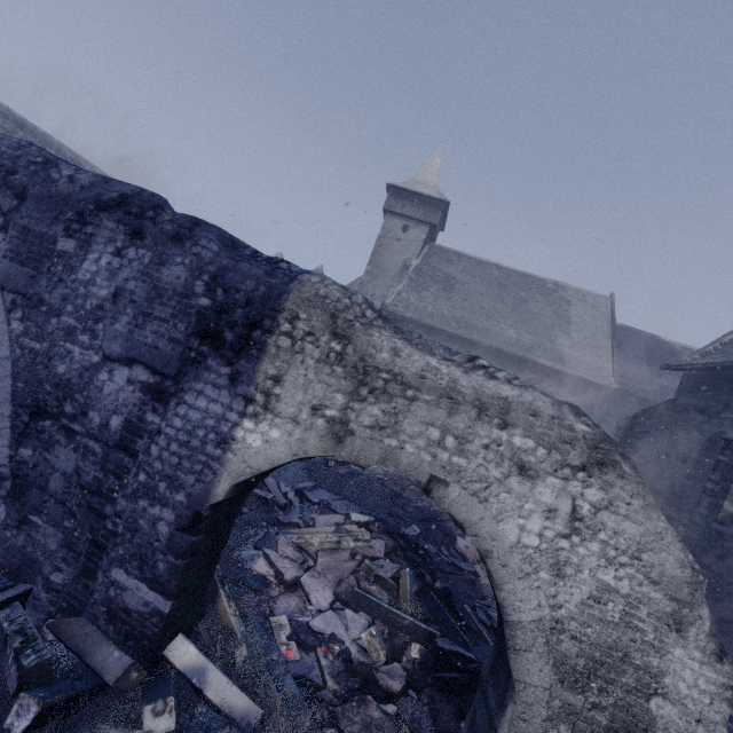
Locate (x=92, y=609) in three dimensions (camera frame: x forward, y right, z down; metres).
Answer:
(3.59, -2.69, 2.38)

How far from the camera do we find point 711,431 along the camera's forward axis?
10.1m

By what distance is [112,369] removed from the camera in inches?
147

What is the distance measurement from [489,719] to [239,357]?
3.64 m

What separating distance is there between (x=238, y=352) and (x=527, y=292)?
77.5ft

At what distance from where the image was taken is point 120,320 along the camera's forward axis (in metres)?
3.73

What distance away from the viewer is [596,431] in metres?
2.79

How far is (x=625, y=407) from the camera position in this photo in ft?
65.5

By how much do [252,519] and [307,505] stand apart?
2.05m

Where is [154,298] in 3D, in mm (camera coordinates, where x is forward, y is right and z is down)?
(3668, -2126, -682)

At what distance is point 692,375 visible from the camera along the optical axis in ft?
38.3

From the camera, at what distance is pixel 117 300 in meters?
3.76

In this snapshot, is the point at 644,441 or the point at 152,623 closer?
the point at 152,623

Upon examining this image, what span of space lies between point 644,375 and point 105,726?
82.9ft

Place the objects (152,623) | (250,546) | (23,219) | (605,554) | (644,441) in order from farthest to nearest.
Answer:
(644,441) → (250,546) → (23,219) → (152,623) → (605,554)

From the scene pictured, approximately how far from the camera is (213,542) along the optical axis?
12.2 feet

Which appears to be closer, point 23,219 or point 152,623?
point 152,623

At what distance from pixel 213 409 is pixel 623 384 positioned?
74.5ft

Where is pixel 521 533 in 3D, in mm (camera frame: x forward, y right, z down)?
(2748, 1164, 1250)

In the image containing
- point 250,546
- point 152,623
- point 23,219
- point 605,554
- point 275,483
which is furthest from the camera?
point 275,483

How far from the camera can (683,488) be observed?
10336 mm

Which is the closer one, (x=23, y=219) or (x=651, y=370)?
(x=23, y=219)

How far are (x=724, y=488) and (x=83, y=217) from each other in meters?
12.0
